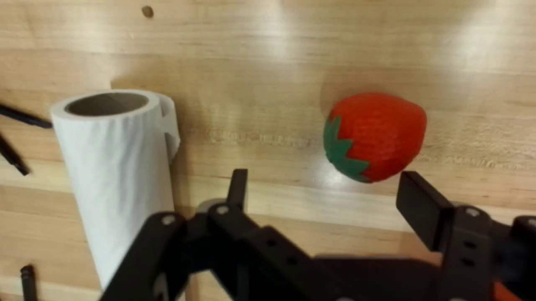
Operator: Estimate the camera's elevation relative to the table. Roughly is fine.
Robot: 17 cm.
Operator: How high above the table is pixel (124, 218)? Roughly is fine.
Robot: 5 cm.
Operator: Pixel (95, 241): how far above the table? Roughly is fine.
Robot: 5 cm.
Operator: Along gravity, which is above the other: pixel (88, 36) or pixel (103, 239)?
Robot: Pixel (103, 239).
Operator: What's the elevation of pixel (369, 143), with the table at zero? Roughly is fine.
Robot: 4 cm.
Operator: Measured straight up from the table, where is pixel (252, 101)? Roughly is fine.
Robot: 0 cm.
